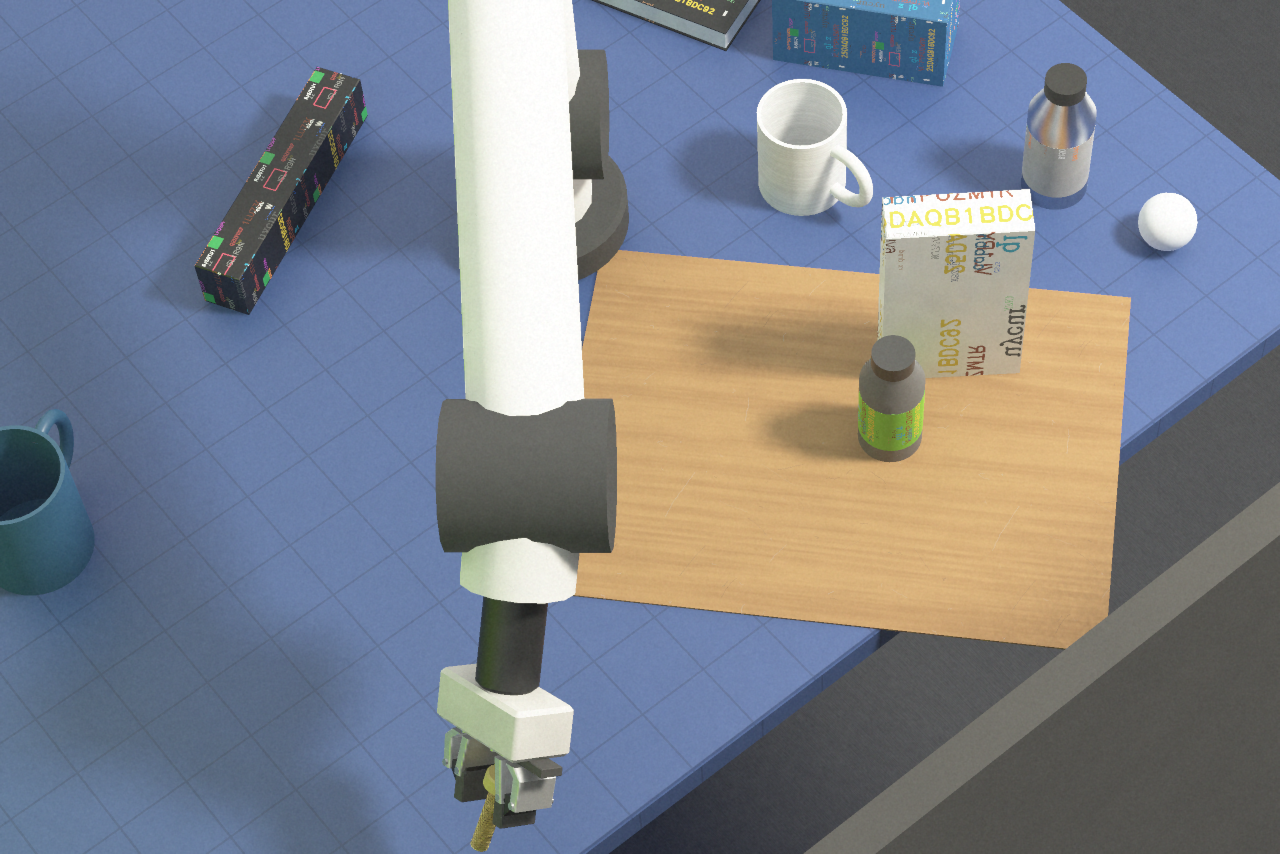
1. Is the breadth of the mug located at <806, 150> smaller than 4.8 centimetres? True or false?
False
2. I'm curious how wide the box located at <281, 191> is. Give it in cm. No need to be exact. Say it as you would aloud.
Five centimetres
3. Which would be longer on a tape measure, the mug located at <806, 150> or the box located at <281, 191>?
The box
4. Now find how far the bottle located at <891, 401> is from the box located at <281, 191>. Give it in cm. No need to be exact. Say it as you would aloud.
Fifty centimetres
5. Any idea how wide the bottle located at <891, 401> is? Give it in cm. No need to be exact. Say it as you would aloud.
Five centimetres
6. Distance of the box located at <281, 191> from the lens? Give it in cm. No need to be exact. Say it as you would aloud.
Two hundred eleven centimetres
